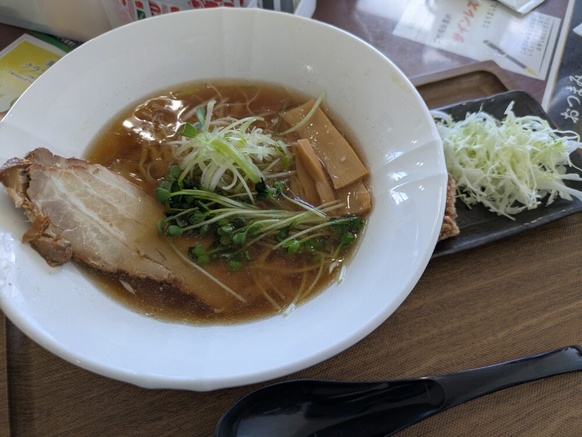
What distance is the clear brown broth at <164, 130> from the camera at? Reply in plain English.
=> Roughly 32.3 cm.
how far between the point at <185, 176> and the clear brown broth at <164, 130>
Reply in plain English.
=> 4.1 cm or so.
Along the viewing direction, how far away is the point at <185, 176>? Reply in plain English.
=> The camera is 30.1 cm from the point at <185, 176>.
